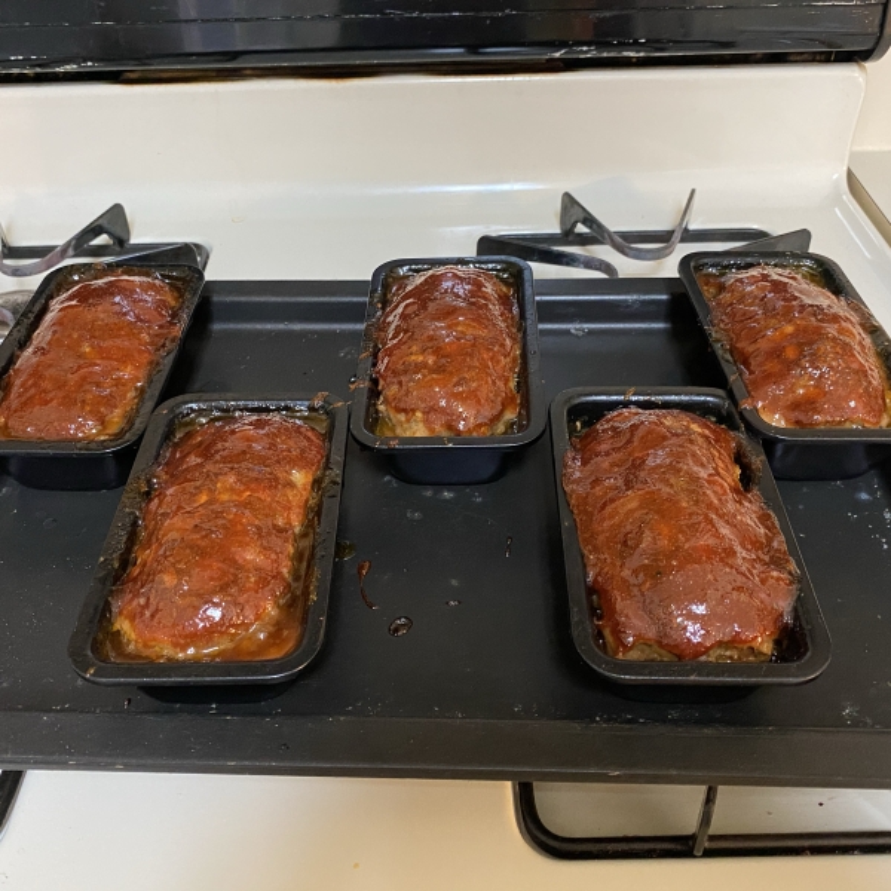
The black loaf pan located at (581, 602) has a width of 103 millimetres.
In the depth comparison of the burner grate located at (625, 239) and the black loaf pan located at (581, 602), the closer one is the black loaf pan.
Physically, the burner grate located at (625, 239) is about 205 millimetres in length.
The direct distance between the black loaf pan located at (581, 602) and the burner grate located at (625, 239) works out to 294 millimetres.
